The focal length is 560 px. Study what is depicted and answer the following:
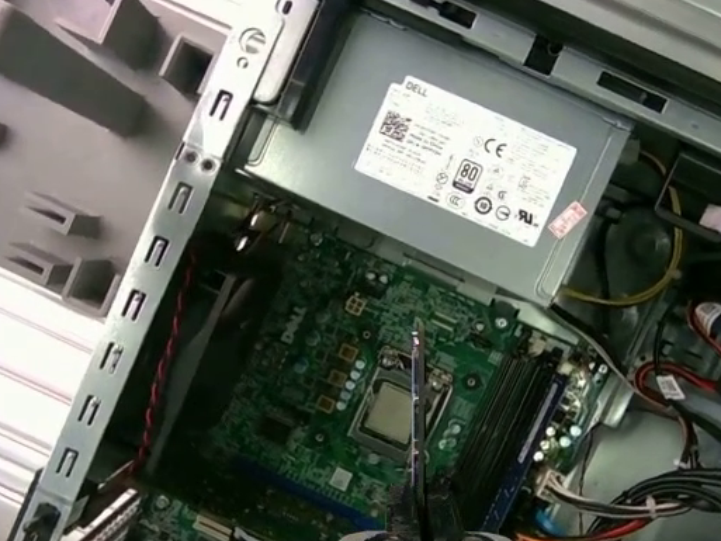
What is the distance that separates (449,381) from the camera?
35.5 cm

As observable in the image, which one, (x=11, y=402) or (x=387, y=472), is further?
(x=11, y=402)

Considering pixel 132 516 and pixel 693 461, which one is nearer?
pixel 693 461

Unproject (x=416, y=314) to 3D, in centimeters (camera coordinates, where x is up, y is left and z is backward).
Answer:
(-2.9, -3.7, -36.2)

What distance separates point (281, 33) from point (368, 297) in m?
0.189

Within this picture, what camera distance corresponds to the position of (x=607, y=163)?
215 millimetres

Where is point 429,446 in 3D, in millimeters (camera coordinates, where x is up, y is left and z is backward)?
(-115, -45, -360)

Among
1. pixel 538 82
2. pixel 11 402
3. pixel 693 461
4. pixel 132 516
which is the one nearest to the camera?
pixel 538 82

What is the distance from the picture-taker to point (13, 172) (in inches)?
15.30

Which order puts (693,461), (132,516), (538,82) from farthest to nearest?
(132,516)
(693,461)
(538,82)

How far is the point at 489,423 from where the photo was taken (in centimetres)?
35.3

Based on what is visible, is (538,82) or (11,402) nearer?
(538,82)

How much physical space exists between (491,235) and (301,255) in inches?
6.68

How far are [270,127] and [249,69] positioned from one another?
0.023 meters

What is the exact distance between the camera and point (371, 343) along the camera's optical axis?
363 millimetres

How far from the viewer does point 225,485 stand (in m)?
0.330

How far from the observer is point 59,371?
0.392 m

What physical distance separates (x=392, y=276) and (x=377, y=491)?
0.467 feet

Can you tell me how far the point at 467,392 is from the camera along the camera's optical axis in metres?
0.359

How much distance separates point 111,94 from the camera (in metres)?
0.352

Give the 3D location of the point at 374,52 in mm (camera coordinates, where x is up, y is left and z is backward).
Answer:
(86, -6, -222)

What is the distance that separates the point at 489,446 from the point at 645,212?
7.28 inches
